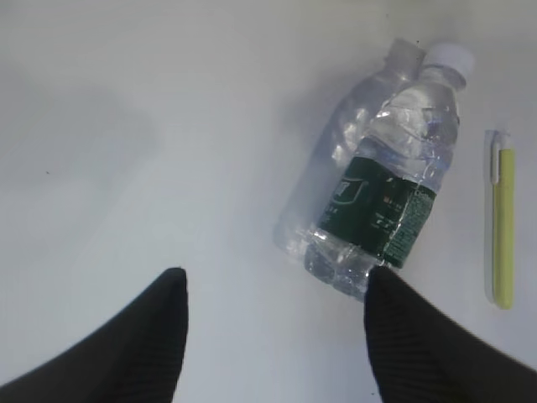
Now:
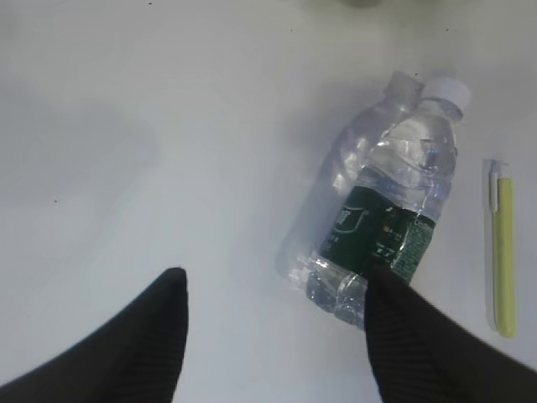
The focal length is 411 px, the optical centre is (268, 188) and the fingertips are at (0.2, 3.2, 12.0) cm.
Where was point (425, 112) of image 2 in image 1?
[427, 81]
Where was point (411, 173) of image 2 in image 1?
[412, 143]
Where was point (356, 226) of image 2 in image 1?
[355, 197]
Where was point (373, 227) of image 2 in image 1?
[373, 198]
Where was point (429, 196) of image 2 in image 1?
[429, 167]
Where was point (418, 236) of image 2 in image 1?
[418, 207]
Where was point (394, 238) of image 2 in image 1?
[394, 209]
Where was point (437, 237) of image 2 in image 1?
[437, 207]
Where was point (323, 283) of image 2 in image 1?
[321, 255]
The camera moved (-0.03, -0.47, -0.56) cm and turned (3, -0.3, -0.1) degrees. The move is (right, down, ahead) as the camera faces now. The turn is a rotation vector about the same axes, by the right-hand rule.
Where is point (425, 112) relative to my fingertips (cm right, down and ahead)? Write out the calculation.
In image 1: (427, 81)
Lens distortion: small
Without the rotation = (427, 81) rotated by (-3, 0.3, 0.1) degrees = (428, 104)
Disparity in y = 104 − 112 = -8 px, too small to triangulate
Estimated depth ≈ 28.1 cm
Right of the camera ≈ 10.6 cm
Down from the camera ≈ -5.1 cm
From the fingertips = (right, down, depth) − fingertips = (10.6, -5.1, 28.1) − (0.2, 3.2, 12.0) = (10.4, -8.3, 16.1) cm
Between the fingers? no
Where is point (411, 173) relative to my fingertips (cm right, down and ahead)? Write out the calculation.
In image 1: (412, 143)
Lens distortion: small
Without the rotation = (412, 143) rotated by (-3, 0.3, 0.1) degrees = (414, 165)
Disparity in y = 165 − 173 = -8 px, too small to triangulate
Estimated depth ≈ 26.3 cm
Right of the camera ≈ 9.0 cm
Down from the camera ≈ -0.9 cm
From the fingertips = (right, down, depth) − fingertips = (9.0, -0.9, 26.3) − (0.2, 3.2, 12.0) = (8.8, -4.1, 14.3) cm
Between the fingers? no
